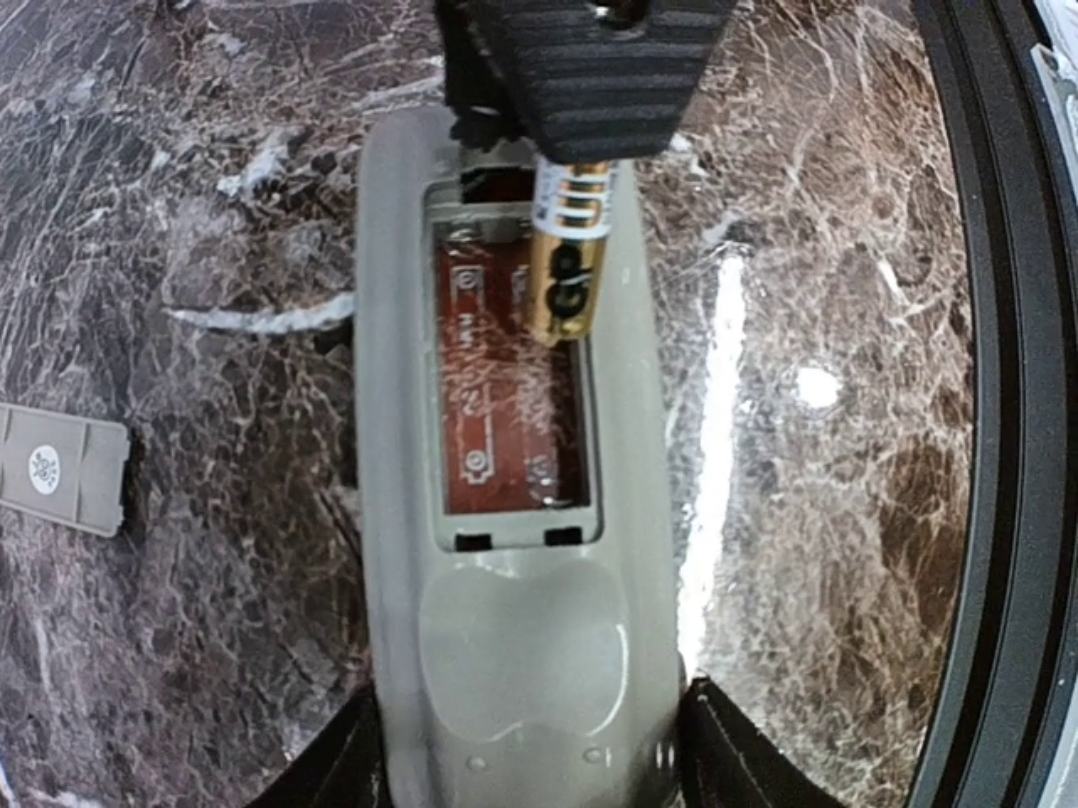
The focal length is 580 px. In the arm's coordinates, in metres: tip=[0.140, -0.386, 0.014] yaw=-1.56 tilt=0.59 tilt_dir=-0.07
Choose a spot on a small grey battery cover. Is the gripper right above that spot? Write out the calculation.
Small grey battery cover: pixel (61, 462)
Where the gripper would land: (538, 712)
Offset right in the picture ≈ -0.104 m
Offset up in the picture ≈ 0.044 m
Picture right, in the arm's axes = (cos(yaw), sin(yaw)) = (cos(-1.56), sin(-1.56)) = (0.011, -1.000)
Picture up, in the arm's axes = (-sin(yaw), cos(yaw)) = (1.000, 0.011)
Move = offset right * picture right + offset up * picture up = -0.104 * (0.011, -1.000) + 0.044 * (1.000, 0.011) = (0.043, 0.104) m
New position = tip + move = (0.140, -0.386) + (0.043, 0.104) = (0.183, -0.282) m
Length of the move = sqrt(0.043^2 + 0.104^2) = 0.113 m
Lined up (within 0.02 m)? 0.113 >= 0.02, so no
